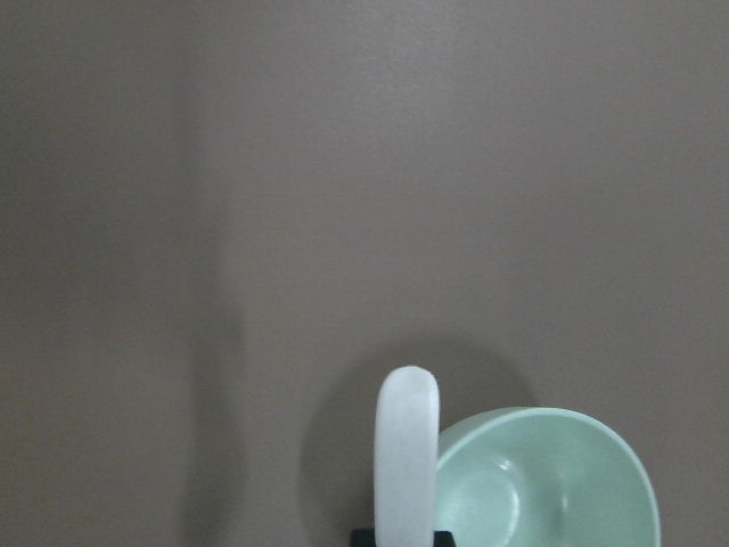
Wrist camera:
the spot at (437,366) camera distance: 27.4 cm
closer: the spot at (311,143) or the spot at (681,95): the spot at (311,143)
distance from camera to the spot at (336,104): 26.1 cm
